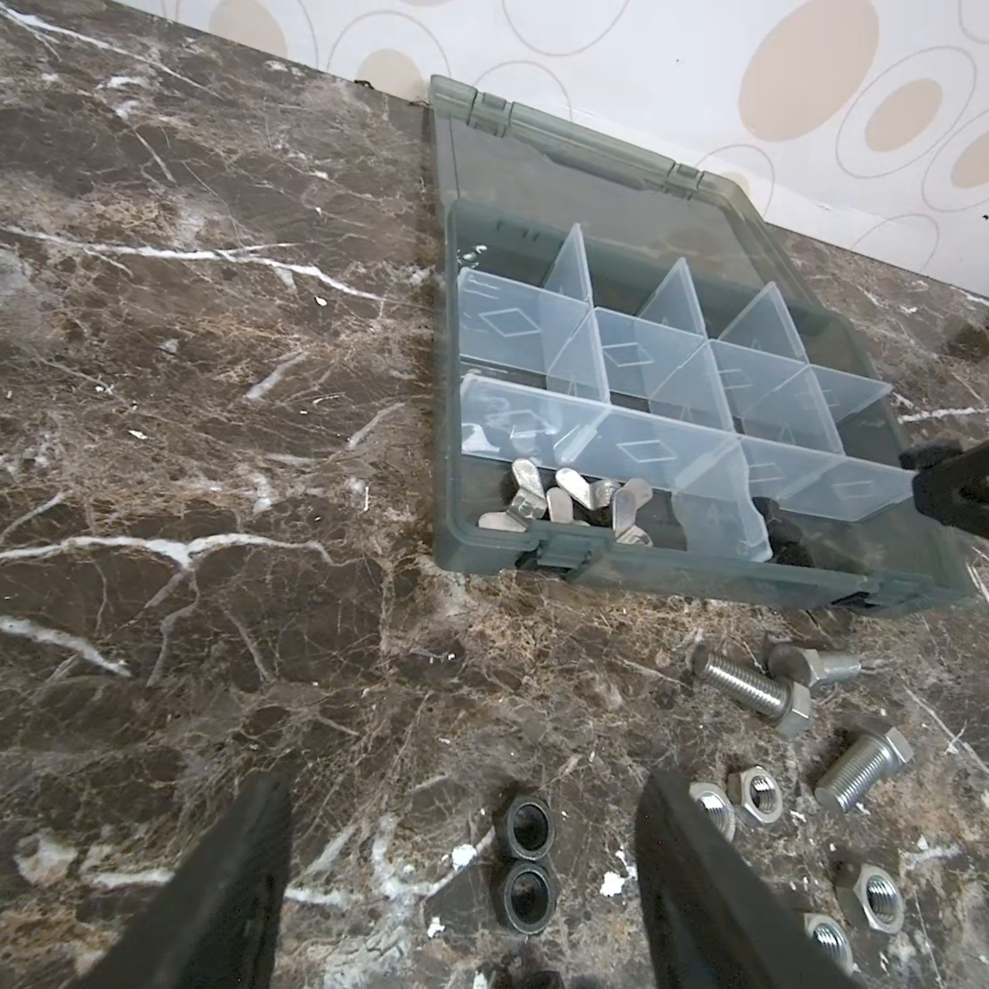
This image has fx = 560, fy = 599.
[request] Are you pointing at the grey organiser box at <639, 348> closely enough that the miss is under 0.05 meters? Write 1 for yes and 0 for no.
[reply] 0
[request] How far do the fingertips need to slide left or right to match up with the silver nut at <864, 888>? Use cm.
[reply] Roughly 17.8 centimeters to the right for the silver nut at <864, 888>.
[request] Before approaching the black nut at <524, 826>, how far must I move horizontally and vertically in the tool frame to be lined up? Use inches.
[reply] To center the black nut at <524, 826> on the tool axis, the gripper moves 1.0 inches to the right and 4.8 inches down.
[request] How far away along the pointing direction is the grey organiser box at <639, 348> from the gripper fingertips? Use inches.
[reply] About 10.1 inches.
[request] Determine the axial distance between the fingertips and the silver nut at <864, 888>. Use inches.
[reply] 3.2 inches in the pointing direction.
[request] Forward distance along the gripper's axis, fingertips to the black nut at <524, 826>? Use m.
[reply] Something like 0.077 meters.
